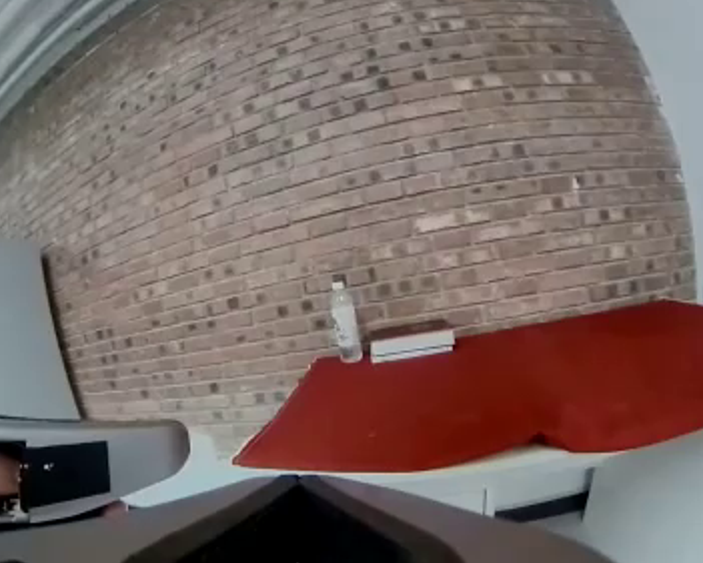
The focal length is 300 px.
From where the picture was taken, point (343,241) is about 95.0 centimeters away.
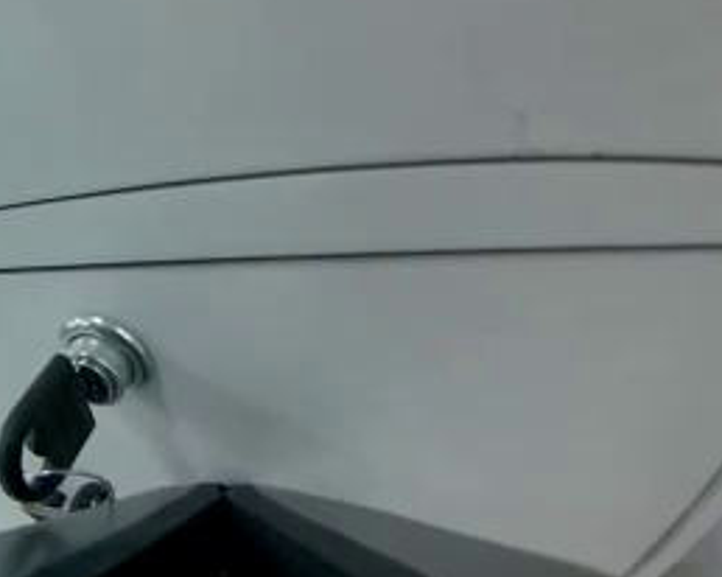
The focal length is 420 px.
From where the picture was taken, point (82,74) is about 7.3 centimeters away.
